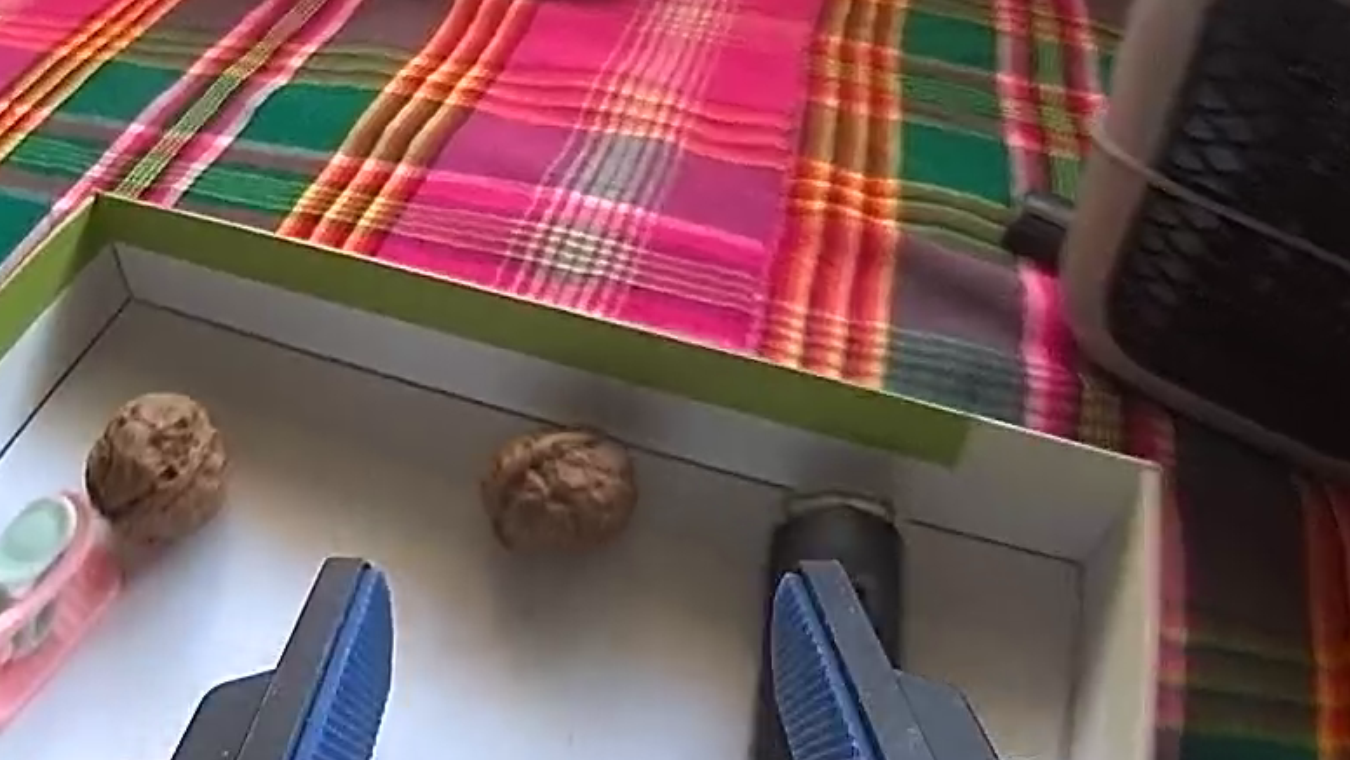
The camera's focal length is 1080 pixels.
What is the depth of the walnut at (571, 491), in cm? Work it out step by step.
Physical size ~ 2.8 cm
Endpoints: (481, 491), (634, 491)
Size in pixels = 634 - 481 = 153 px
Distance = focal length * physical size / size in pixels = 1080 * 2.8 / 153 = 19.8 cm
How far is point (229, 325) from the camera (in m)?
0.247
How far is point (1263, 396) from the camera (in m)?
0.207
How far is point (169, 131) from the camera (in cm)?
31.3
